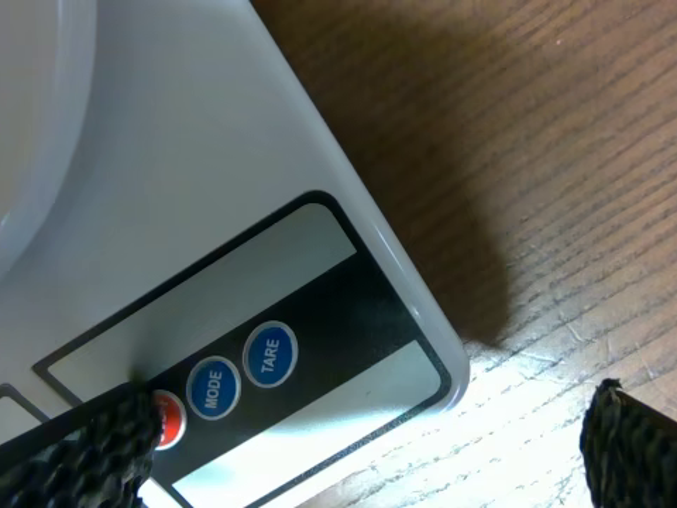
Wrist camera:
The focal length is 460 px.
- deeper object, pixel x=440, y=268 vs pixel x=263, y=137: pixel x=440, y=268
- deeper object, pixel x=377, y=405 vs pixel x=148, y=93: pixel x=377, y=405
- distance pixel x=377, y=405 to pixel x=631, y=72 (m): 0.10
- Distance (pixel x=148, y=93, pixel x=587, y=147) (m): 0.10
- depth of pixel x=54, y=346 (m): 0.09
- sensor-to-pixel x=631, y=72 distance (m): 0.10
- pixel x=587, y=147 depth (from camera) (m): 0.11
